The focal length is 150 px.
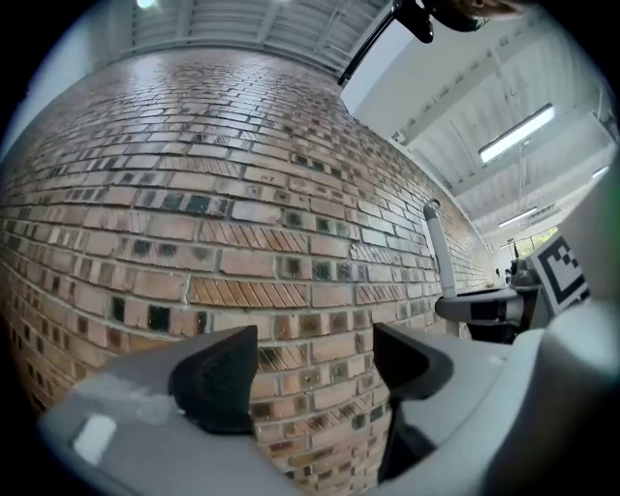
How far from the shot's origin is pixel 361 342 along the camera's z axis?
327mm

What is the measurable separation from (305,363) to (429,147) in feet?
7.69

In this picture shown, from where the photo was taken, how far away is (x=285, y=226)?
1.121 ft

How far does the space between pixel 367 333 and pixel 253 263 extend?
33.1 centimetres

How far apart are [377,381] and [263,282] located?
0.40m

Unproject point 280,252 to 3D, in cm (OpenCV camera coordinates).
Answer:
(-7.5, 0.1, 31.7)

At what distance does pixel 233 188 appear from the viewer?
31.3cm

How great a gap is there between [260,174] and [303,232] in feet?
0.66

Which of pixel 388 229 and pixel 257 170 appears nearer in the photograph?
pixel 257 170

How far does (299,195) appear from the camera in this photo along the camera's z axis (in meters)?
0.39

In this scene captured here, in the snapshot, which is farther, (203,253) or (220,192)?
(220,192)

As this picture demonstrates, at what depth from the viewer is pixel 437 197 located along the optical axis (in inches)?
43.56

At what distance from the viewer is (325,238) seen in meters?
0.38

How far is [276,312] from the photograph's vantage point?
0.27 meters

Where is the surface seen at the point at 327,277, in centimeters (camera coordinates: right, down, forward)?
(3.2, 6.1, 34.6)

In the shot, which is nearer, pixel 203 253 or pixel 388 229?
pixel 203 253

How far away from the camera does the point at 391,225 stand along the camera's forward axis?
543mm
